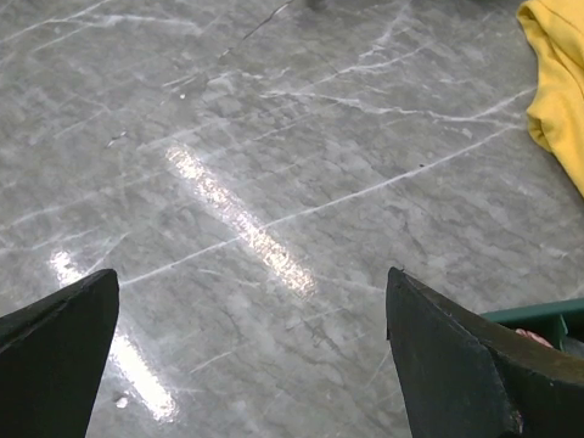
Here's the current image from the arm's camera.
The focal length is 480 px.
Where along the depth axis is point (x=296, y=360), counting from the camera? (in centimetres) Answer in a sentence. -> Along the camera's viewing axis, point (x=296, y=360) is 31.5 cm out.
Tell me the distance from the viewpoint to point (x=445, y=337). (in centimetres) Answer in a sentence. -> The depth of point (x=445, y=337) is 9.8 cm.
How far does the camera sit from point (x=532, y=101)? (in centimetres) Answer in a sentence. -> The distance between the lens and point (x=532, y=101) is 37.5 cm.
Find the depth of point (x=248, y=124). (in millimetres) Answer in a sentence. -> The z-distance from the camera to point (x=248, y=124) is 387 mm.
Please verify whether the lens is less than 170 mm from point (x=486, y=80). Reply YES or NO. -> NO
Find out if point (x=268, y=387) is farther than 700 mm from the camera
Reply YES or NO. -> NO
